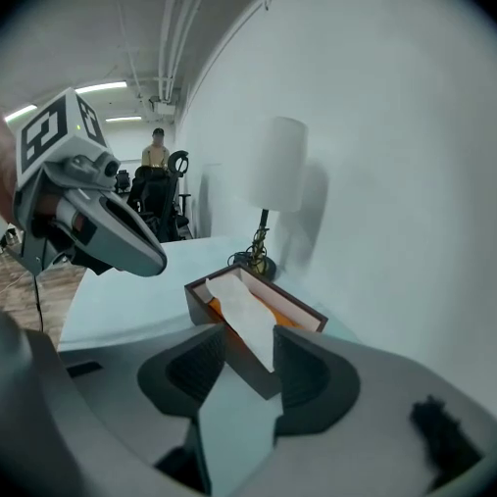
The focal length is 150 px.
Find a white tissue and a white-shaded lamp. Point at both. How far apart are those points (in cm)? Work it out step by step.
White tissue: pixel (256, 335), depth ~ 16.4 cm
White-shaded lamp: pixel (275, 174), depth ~ 25.2 cm
Gap in the image plane ~ 24.6 cm
Depth gap = 25.2 - 16.4 = 8.8 cm
Total distance = sqrt(gap in the image plane**2 + depth gap**2) = sqrt(24.6**2 + 8.8**2) = 26.1 cm
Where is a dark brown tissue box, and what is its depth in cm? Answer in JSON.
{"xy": [265, 382], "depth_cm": 14.8}
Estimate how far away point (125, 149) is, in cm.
337.3
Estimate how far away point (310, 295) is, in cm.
38.3
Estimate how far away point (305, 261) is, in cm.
39.5
